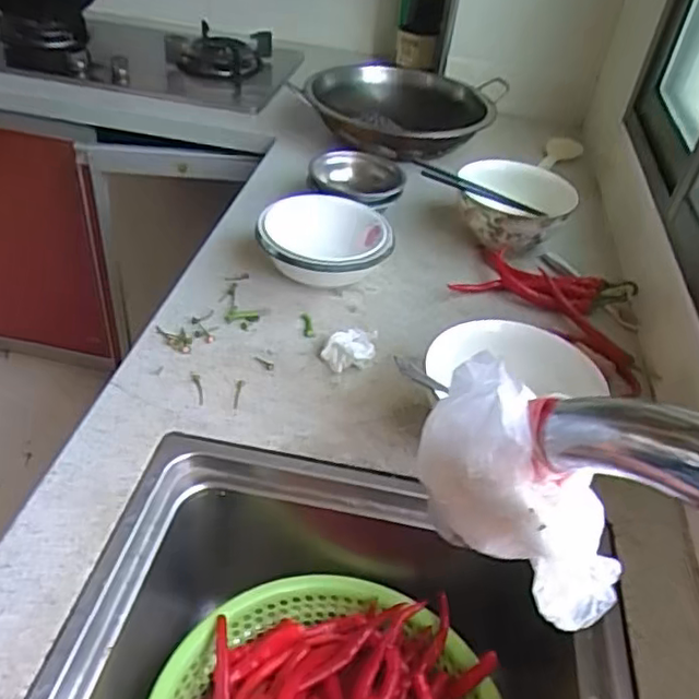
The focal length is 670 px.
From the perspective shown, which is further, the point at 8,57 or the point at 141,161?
the point at 8,57

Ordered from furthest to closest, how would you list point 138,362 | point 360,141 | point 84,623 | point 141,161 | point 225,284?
point 141,161
point 360,141
point 225,284
point 138,362
point 84,623

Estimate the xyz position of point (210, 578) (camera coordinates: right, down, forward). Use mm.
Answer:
(-151, 248, 726)

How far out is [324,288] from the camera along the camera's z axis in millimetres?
854

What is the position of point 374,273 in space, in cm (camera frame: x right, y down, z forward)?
(3.2, -9.9, 87.2)

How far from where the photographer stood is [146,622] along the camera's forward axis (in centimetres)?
72.2

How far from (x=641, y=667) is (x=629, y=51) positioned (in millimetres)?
996

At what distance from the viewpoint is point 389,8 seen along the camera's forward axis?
142.5 cm

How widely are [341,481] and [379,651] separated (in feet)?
0.532

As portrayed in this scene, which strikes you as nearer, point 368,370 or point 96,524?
point 96,524

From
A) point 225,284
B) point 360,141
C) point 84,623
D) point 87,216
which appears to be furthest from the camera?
point 87,216

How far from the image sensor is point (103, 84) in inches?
57.44

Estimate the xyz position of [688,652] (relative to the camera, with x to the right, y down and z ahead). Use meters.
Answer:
(0.269, 0.240, 0.531)

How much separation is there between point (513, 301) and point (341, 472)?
380 millimetres

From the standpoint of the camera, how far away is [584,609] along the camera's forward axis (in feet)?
0.738

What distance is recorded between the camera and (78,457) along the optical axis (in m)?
0.625

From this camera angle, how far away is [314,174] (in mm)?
989

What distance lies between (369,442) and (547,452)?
465 millimetres

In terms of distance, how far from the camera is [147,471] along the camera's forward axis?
61.3 centimetres

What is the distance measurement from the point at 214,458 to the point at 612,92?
98.3 cm

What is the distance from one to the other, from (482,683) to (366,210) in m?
0.587

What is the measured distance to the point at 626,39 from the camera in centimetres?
112.3
